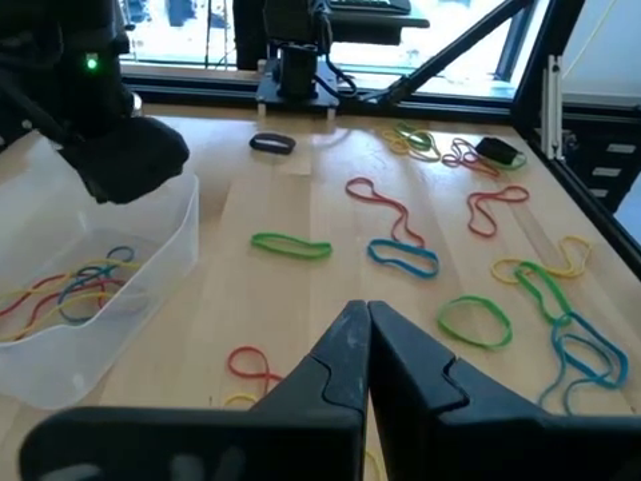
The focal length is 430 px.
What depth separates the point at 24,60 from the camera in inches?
9.23

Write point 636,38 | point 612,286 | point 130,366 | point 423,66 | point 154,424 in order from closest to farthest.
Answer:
point 154,424
point 130,366
point 612,286
point 423,66
point 636,38

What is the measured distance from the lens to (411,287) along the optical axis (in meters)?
0.39

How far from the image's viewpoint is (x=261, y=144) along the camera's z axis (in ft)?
1.87

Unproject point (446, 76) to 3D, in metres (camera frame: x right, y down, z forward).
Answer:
(0.221, -0.286, 0.762)

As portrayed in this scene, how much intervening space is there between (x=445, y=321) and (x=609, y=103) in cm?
62.3

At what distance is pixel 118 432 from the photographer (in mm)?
35

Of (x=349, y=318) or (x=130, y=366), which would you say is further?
(x=130, y=366)

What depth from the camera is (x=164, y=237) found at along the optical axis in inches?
16.46

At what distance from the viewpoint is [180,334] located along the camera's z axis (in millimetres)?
331

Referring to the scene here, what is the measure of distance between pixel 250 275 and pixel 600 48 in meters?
2.75

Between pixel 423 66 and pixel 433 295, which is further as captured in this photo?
pixel 423 66

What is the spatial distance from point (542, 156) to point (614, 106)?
232 mm

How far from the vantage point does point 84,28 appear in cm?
25.7

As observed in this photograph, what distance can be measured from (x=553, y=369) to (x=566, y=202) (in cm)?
27.2

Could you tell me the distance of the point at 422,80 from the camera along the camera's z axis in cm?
66.4

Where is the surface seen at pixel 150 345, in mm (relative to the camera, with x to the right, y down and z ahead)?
(-128, 79, 321)
